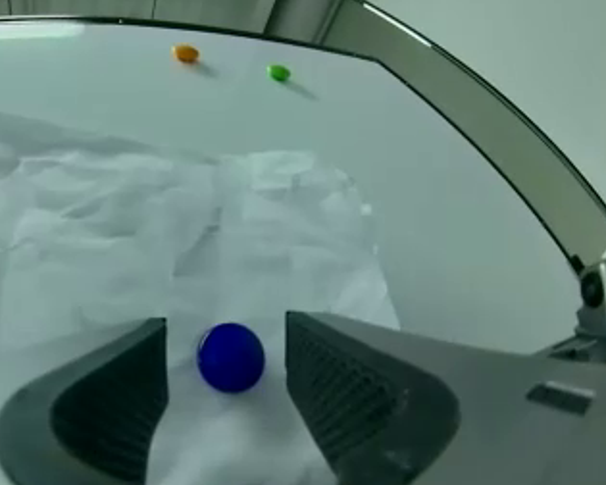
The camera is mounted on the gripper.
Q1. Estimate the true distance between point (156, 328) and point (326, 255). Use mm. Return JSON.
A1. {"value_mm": 120}

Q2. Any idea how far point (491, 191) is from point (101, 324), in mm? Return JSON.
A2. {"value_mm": 498}

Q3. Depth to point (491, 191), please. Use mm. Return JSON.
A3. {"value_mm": 422}

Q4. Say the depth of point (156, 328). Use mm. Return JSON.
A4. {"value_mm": 89}

